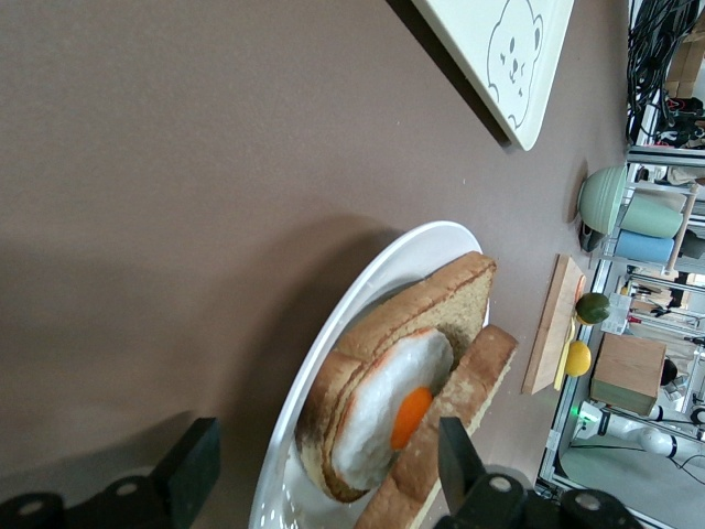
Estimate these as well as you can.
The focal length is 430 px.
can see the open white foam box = No.
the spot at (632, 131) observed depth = 118.3 cm.
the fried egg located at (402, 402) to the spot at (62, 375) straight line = 13.3 cm.
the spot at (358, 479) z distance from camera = 18.2 cm.
